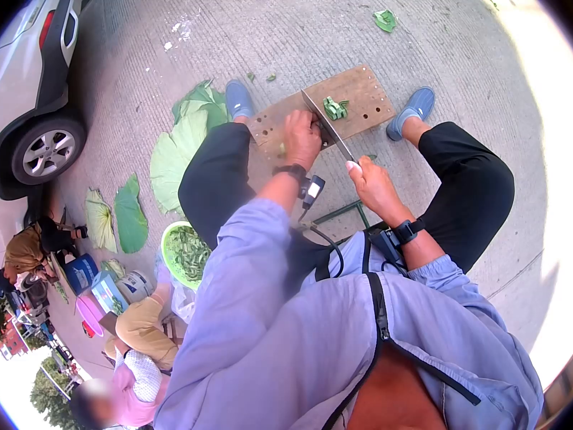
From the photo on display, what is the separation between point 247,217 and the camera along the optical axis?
1.132 ft

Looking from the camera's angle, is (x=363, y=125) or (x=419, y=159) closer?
(x=363, y=125)

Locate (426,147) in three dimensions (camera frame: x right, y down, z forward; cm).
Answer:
(36.3, -17.9, 46.8)

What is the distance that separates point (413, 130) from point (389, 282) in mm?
518

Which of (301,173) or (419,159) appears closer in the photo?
(301,173)

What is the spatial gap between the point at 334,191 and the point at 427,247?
473 mm

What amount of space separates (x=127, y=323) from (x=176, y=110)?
0.944 metres

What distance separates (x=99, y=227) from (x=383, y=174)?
4.991 ft

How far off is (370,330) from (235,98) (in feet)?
2.519

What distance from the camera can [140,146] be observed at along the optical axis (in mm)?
869

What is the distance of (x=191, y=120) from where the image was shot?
0.771 m

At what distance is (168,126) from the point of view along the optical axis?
2.660ft

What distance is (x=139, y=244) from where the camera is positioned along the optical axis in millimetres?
1030

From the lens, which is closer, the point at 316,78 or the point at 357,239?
the point at 357,239

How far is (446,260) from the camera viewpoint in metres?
0.316

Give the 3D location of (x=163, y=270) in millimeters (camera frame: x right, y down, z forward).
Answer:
(-632, 283, 985)

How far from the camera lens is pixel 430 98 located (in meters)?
0.558

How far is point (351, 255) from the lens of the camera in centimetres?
42.6

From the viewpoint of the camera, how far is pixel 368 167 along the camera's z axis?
0.401 metres

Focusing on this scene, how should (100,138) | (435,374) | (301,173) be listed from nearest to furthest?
(435,374) → (301,173) → (100,138)

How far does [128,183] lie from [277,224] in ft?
3.341

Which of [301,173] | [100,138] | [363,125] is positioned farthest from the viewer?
[100,138]

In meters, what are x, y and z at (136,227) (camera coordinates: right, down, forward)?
(-0.811, 0.063, 0.993)
